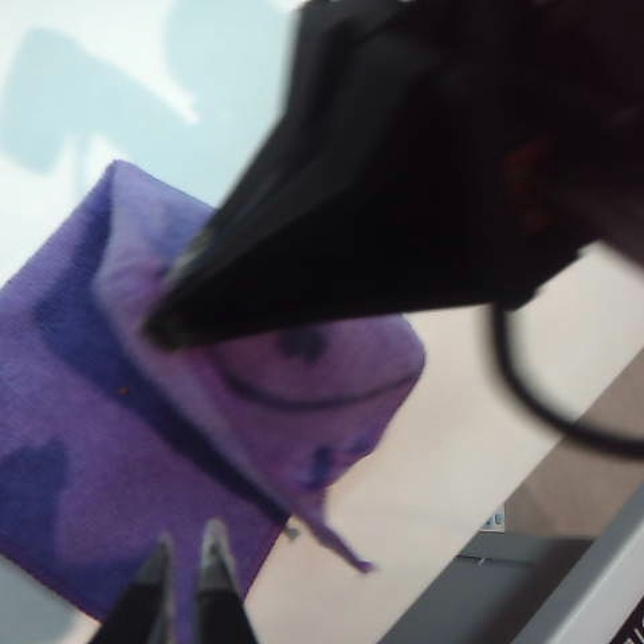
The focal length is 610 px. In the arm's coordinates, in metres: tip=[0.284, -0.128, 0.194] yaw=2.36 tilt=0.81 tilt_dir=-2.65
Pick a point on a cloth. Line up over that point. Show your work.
Cloth: pixel (70, 442)
Spot straight below the gripper: (104, 515)
Error right in the picture ≈ -0.015 m
Error up in the picture ≈ 0.028 m
Picture right, in the arm's axes = (cos(yaw), sin(yaw)) = (cos(2.36), sin(2.36)) = (-0.710, 0.704)
Picture up, in the arm's axes = (-sin(yaw), cos(yaw)) = (-0.704, -0.710)
Move = error right × picture right + error up × picture up = -0.015 × (-0.710, 0.704) + 0.028 × (-0.704, -0.710) = (-0.009, -0.030) m
Target = tip + move = (0.284, -0.128) + (-0.009, -0.030) = (0.275, -0.158) m
Length of the move = √((-0.009)² + (-0.030)²) = 0.031 m
Already lined up (within 0.02 m)? 0.031 ≥ 0.02, so no
